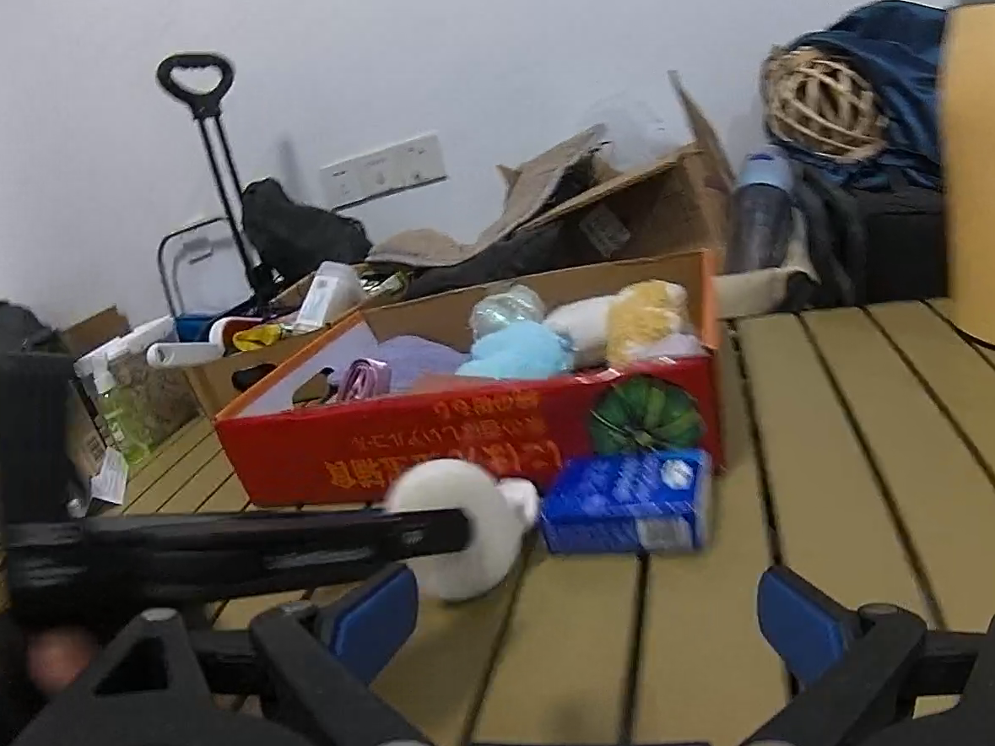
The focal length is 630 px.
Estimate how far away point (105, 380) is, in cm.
52.4
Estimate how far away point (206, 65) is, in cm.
79.6
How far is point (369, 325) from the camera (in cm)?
56.8
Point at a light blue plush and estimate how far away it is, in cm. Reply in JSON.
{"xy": [520, 352], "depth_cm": 43.9}
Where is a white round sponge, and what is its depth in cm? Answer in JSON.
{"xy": [496, 508], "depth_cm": 27.2}
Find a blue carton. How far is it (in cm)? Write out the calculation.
Location: (632, 500)
Edges: (542, 504), (709, 499)
Span in pixels = √((709 - 542)² + (504 - 499)²) = 167 px
Real span ≈ 7.7 cm
Depth = focal length · real span / span in pixels = 630 · 7.7 / 167 = 29.0 cm
